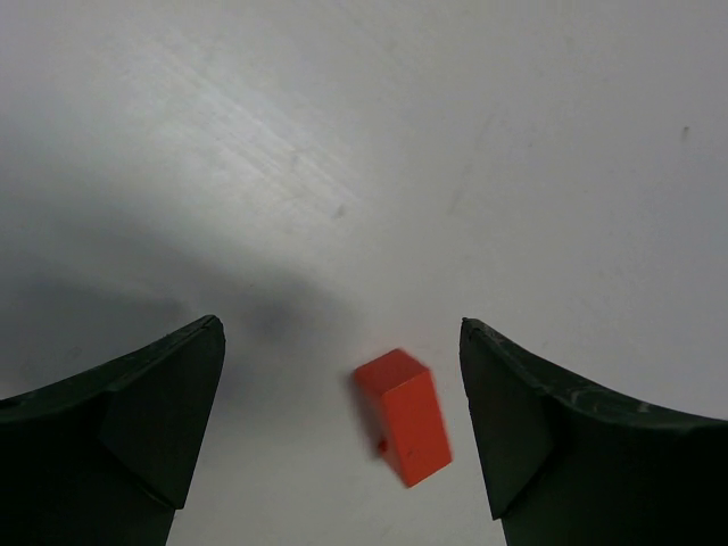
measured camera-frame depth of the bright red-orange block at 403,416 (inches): 8.3
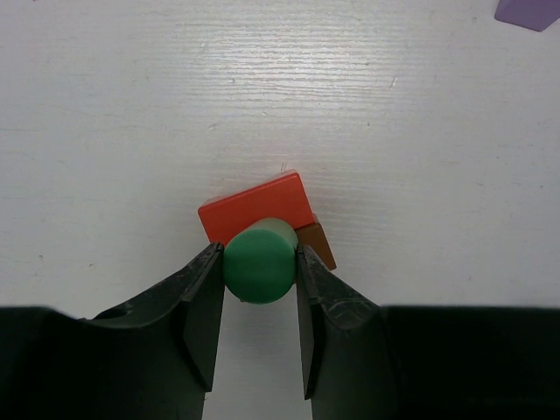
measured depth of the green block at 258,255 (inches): 5.4
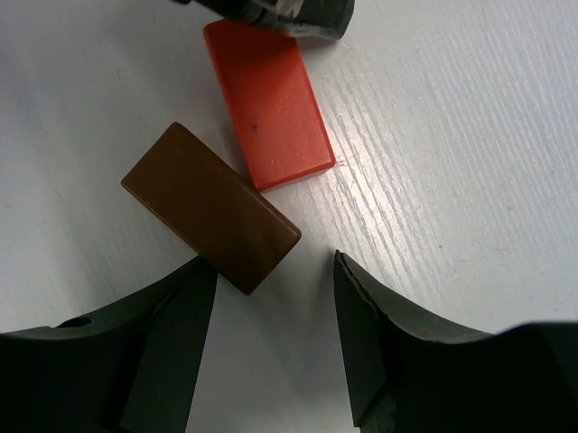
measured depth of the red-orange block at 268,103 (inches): 4.7
